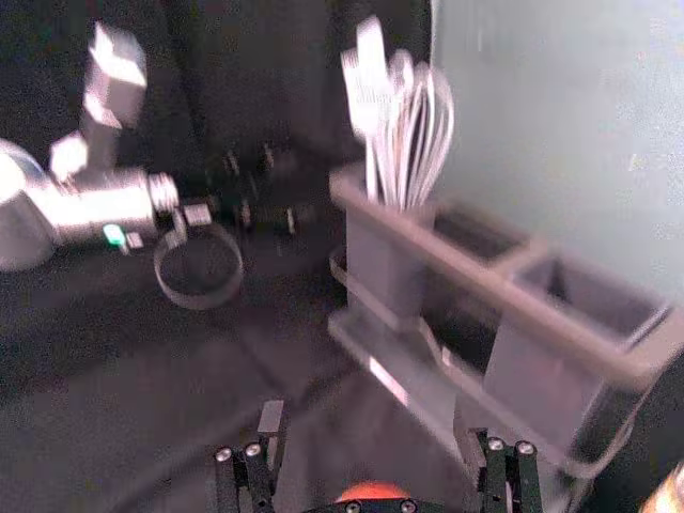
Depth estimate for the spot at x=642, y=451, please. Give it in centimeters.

32.1

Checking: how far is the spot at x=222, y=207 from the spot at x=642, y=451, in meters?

0.409

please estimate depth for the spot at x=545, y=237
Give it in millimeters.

836

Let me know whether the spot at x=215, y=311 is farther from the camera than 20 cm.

yes

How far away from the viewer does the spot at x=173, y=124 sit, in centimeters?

76.8

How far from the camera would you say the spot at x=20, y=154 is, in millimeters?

365

